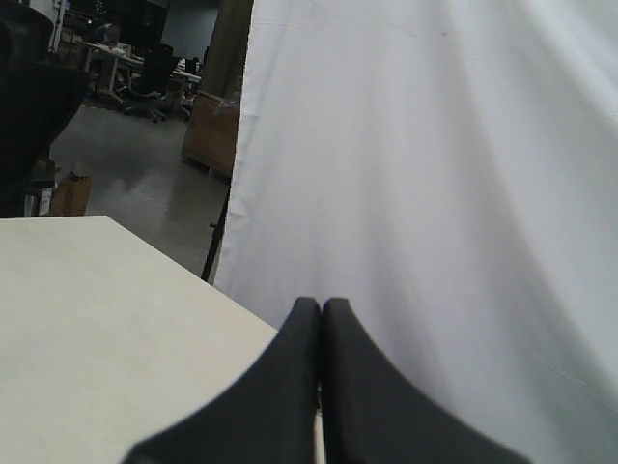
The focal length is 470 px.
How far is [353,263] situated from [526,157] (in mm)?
424

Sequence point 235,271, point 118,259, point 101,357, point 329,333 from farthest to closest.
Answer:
1. point 235,271
2. point 118,259
3. point 101,357
4. point 329,333

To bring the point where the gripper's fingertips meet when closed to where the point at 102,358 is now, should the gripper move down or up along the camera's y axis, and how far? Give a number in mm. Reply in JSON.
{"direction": "down", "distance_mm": 157}

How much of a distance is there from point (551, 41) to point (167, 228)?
8.502 ft

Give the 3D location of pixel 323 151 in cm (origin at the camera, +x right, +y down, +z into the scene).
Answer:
(3.7, -14.5, 111.2)

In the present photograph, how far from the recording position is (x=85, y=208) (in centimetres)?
295.5

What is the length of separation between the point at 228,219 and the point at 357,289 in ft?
1.466

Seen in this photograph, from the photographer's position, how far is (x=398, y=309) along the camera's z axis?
1.020 metres

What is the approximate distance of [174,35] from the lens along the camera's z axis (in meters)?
5.712

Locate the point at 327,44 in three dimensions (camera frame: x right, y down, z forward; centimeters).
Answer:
(4.4, -37.9, 107.7)

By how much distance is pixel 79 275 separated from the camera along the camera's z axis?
32.10 inches

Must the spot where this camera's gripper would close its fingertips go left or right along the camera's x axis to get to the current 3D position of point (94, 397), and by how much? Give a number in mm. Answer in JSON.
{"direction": "left", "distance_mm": 252}

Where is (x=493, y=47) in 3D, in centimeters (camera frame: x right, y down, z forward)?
(33.8, -30.0, 87.4)

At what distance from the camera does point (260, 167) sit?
124.1 centimetres

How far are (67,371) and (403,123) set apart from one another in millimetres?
739

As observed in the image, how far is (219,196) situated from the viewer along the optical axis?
4012 mm

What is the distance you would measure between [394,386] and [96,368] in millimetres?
627

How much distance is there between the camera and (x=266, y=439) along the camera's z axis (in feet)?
0.193

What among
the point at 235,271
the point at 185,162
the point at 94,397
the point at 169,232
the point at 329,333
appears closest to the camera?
the point at 329,333

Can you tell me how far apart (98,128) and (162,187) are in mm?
1714

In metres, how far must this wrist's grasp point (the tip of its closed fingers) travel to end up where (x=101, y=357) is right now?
0.602

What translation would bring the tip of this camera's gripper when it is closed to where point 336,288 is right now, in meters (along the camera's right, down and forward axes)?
(0.065, 0.143, 0.995)

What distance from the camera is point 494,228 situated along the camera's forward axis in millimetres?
893

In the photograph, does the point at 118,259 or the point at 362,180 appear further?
the point at 362,180

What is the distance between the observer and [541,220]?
84.6cm

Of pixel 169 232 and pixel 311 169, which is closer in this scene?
pixel 311 169

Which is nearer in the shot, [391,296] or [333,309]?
[333,309]
